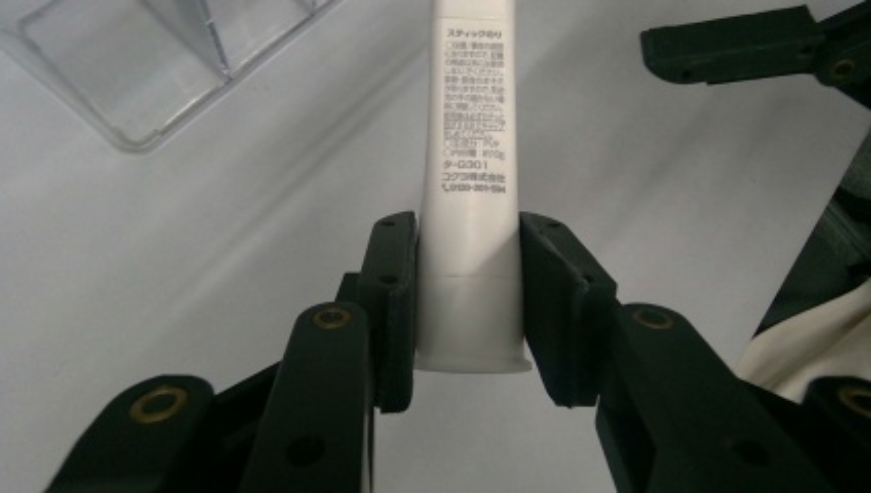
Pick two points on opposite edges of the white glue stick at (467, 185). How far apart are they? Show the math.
Actual size ≈ 1.9 cm
Endpoints: (426, 185), (516, 185)
Size in the image = 516 - 426 = 90 px
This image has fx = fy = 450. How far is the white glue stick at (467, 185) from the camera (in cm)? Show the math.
Depth = focal length × actual size / size in the image = 450 × 1.9 / 90 = 9.5 cm
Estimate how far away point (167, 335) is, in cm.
14.2
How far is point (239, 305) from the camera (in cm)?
14.8
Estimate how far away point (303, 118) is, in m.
0.164
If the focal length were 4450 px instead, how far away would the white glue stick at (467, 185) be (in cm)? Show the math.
Depth = focal length × actual size / size in the image = 4450 × 1.9 / 90 = 93.9 cm
